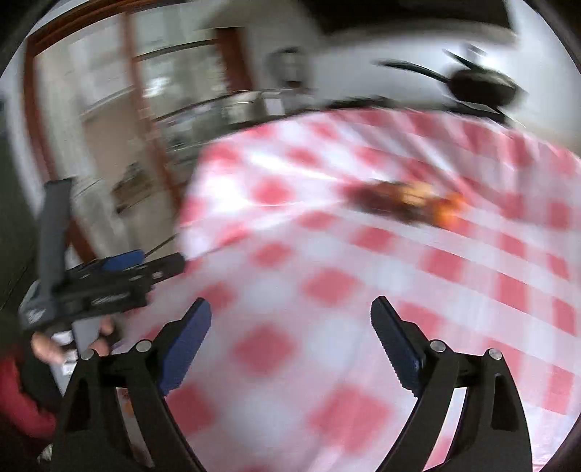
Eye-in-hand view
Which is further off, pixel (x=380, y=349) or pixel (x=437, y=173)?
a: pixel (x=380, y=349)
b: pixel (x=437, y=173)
b
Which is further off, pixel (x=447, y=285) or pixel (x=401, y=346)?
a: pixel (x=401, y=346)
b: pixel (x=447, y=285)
b
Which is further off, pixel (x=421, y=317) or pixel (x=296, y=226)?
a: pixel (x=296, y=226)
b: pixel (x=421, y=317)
a
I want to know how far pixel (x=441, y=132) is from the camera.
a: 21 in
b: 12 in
b
